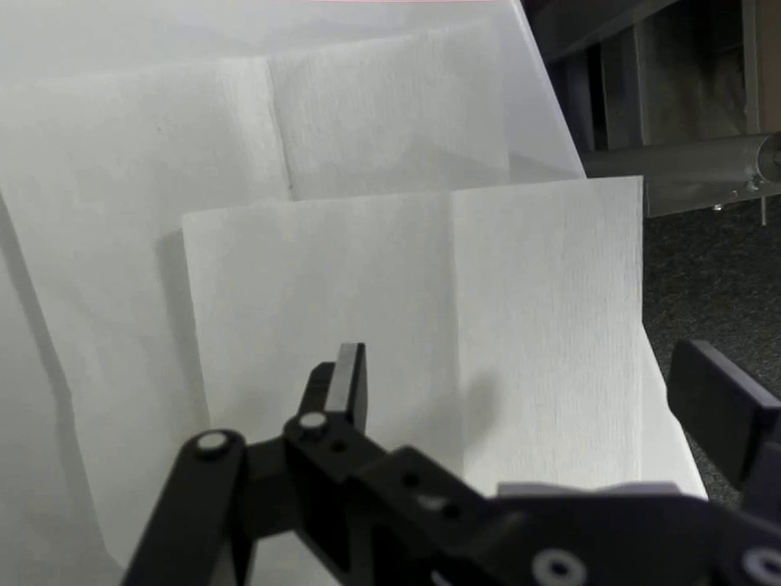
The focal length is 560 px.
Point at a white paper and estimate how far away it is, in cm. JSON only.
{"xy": [388, 98], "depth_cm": 17.7}
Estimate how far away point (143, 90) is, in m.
0.17
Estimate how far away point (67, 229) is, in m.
0.18
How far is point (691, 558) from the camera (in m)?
0.07
